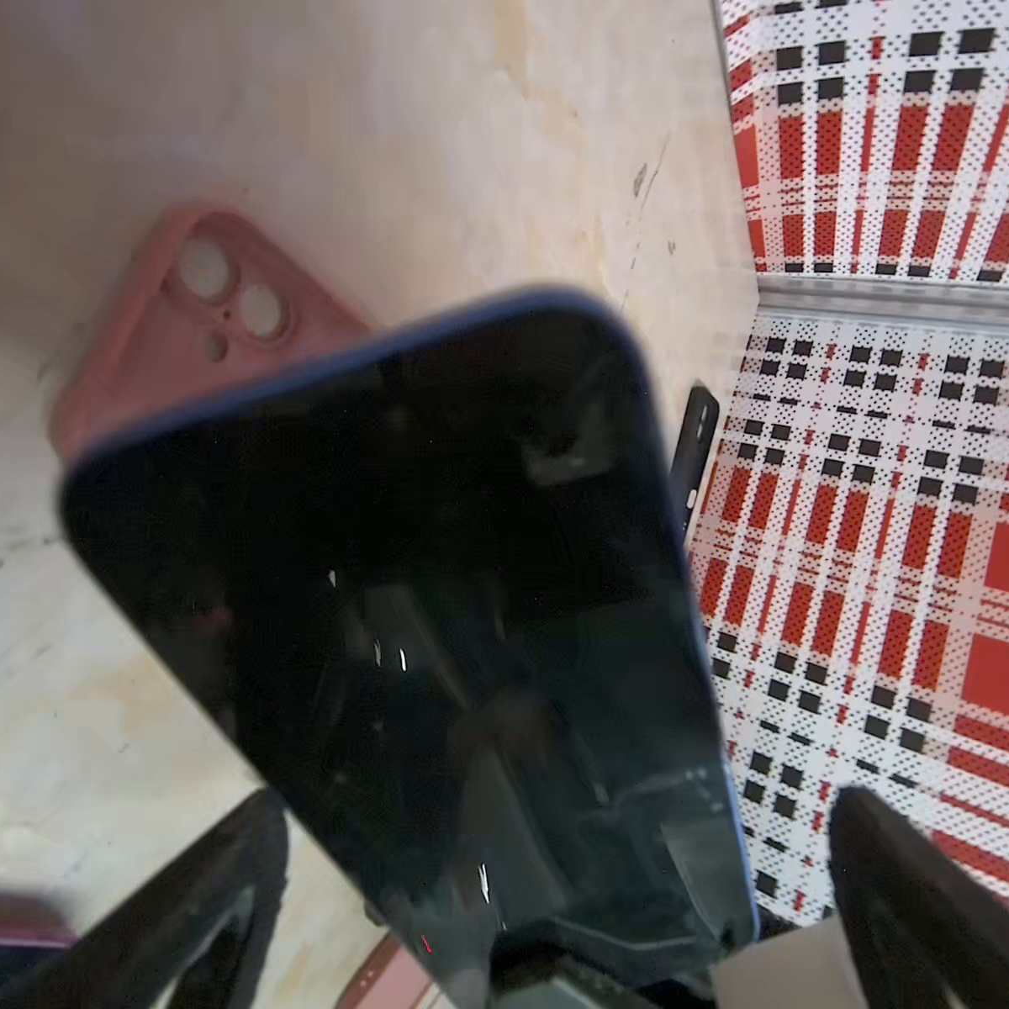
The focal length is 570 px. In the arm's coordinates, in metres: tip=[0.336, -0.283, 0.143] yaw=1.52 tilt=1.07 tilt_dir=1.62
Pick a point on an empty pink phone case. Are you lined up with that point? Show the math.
Empty pink phone case: pixel (196, 297)
Going straight down, the gripper lands at: (504, 800)
Offset right in the picture ≈ 0.036 m, after correcting for the viewing angle (in raw pixels, the point is left of the landing spot)
Offset up in the picture ≈ 0.072 m
Picture right, in the arm's axes = (cos(yaw), sin(yaw)) = (cos(1.52), sin(1.52)) = (0.051, 0.999)
Picture up, in the arm's axes = (-sin(yaw), cos(yaw)) = (-0.999, 0.051)
Move = offset right × picture right + offset up × picture up = 0.036 × (0.051, 0.999) + 0.072 × (-0.999, 0.051) = (-0.070, 0.040) m
New position = tip + move = (0.336, -0.283) + (-0.070, 0.040) = (0.266, -0.243) m
Distance to move = √((-0.070)² + 0.040²) = 0.081 m
Lined up (within 0.02 m)? 0.081 ≥ 0.02, so no
